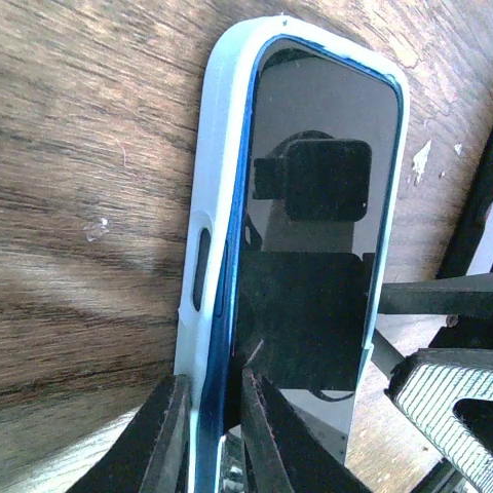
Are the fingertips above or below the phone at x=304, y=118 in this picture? Below.
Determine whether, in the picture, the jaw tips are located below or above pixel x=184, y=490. Above.
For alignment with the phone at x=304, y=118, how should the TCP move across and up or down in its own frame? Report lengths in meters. Right 0.020m and up 0.060m.
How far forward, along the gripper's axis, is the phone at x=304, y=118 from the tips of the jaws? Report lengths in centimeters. 2.3cm.
